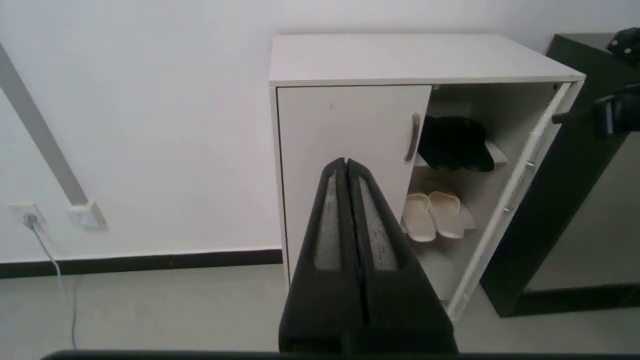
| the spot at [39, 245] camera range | 89.4 cm |
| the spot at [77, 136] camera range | 71.1 cm |
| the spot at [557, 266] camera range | 75.8 cm |
